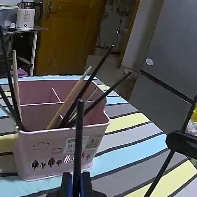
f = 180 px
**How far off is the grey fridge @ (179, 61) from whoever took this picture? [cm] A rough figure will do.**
113 centimetres

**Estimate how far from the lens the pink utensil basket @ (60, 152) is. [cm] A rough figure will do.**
26 centimetres

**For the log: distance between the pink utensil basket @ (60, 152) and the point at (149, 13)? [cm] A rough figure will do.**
304 centimetres

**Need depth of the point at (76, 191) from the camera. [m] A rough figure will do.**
0.10 metres

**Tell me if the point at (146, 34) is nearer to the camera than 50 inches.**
no

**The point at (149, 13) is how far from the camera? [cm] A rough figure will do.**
271 centimetres

